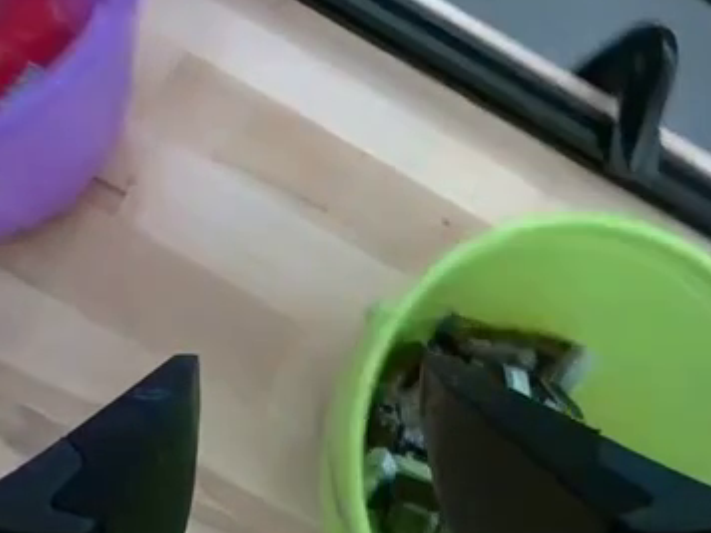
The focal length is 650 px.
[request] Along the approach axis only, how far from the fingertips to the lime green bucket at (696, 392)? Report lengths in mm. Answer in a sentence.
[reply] Looking down the gripper's axis, the fingertips are behind the lime green bucket at (696, 392) by 99 millimetres.
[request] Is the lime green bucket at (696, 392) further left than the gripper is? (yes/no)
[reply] No.
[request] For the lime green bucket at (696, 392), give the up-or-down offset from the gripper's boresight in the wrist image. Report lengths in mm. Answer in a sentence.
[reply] In the end effector frame, the vertical misalignment between the approach axis and the lime green bucket at (696, 392) is 59 millimetres down.
